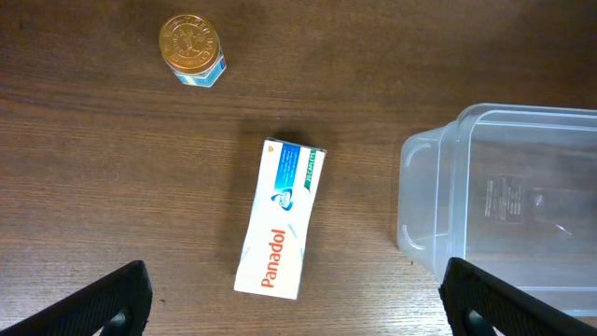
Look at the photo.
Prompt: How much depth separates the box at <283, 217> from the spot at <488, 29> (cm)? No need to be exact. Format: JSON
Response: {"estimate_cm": 6}

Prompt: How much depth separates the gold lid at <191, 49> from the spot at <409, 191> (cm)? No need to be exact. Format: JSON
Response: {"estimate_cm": 6}

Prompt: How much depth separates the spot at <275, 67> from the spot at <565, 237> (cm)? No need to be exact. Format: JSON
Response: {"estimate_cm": 4}

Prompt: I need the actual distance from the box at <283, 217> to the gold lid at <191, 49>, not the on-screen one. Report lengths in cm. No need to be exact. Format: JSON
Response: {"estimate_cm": 14}

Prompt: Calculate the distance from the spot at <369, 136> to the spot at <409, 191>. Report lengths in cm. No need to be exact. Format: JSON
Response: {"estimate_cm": 6}

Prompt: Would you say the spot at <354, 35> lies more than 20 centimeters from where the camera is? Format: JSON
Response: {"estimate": true}

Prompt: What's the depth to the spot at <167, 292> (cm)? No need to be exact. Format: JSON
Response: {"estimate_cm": 25}

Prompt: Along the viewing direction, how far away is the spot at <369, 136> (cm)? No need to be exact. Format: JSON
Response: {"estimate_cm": 28}

